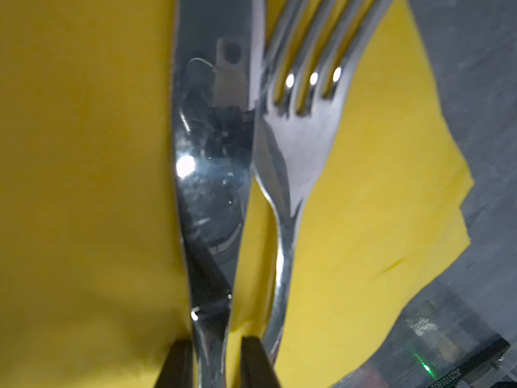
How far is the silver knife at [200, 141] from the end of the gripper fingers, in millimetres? Roughly 66 millimetres
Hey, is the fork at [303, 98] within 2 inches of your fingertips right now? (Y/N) N
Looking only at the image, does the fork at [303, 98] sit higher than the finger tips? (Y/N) Y
